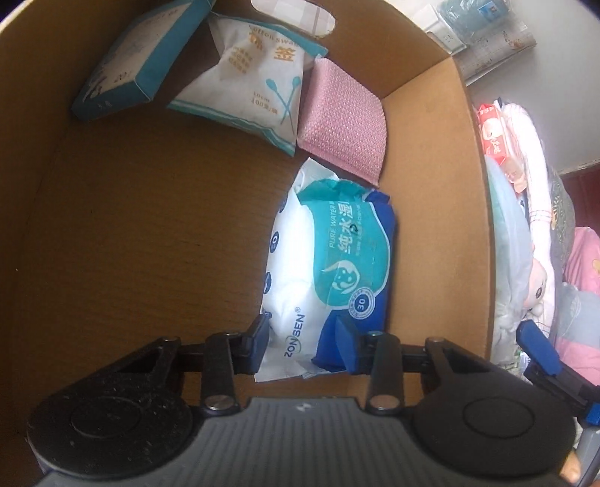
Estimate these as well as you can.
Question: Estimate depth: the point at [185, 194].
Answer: Its depth is about 6.8 inches.

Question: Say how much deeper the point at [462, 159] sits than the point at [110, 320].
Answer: 1.2 inches farther.

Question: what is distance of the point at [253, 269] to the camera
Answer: 7.4 inches, roughly.

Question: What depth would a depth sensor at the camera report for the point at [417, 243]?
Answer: I'd say 7.6 inches.

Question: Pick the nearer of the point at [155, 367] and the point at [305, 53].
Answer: Should be the point at [155, 367].

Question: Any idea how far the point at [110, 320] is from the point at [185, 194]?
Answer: It's about 3.8 inches.

